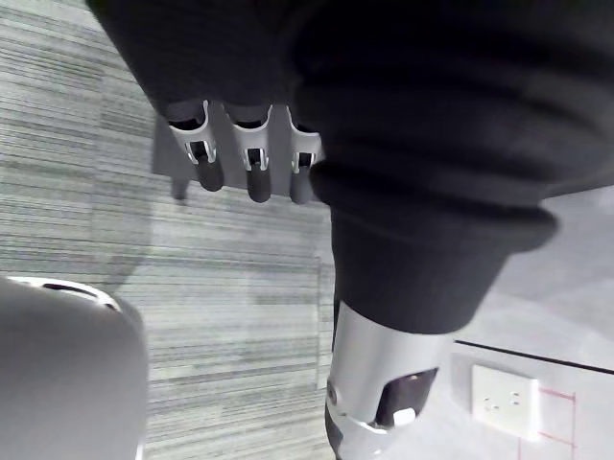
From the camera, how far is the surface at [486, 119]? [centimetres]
4.3 centimetres.
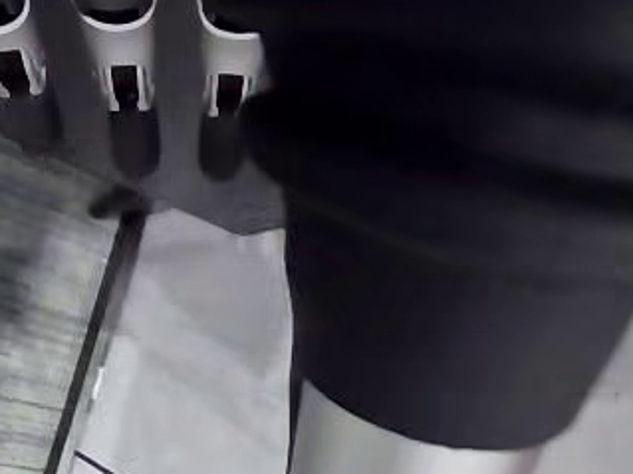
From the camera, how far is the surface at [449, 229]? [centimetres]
5.0 centimetres.
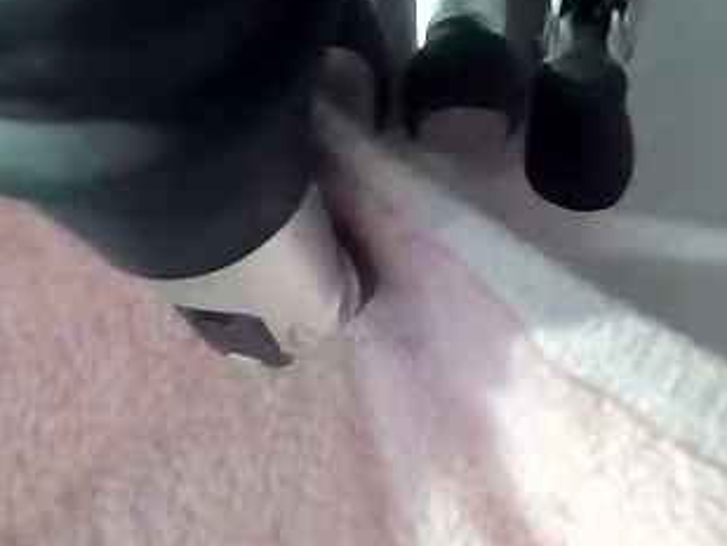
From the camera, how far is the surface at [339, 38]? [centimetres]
10.3 centimetres.
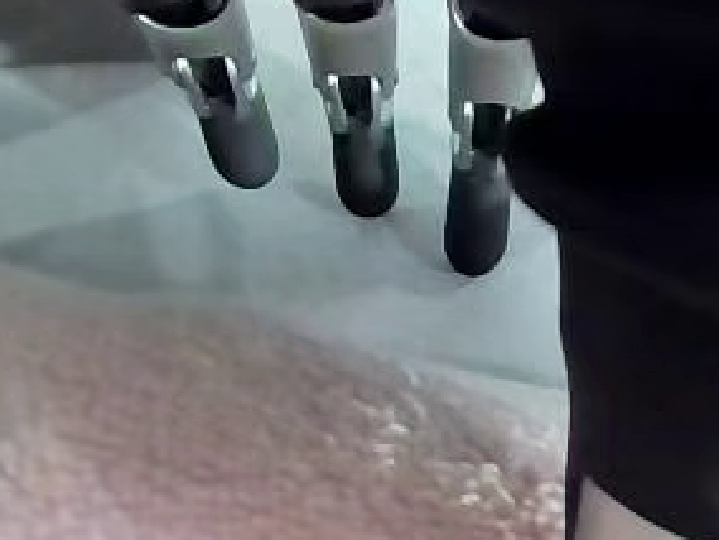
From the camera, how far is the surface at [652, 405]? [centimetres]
5.7 centimetres.
